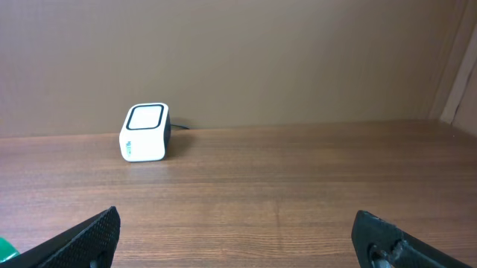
From the fingertips, the distance to the white scanner at (144, 132) comes to 42.8 cm.
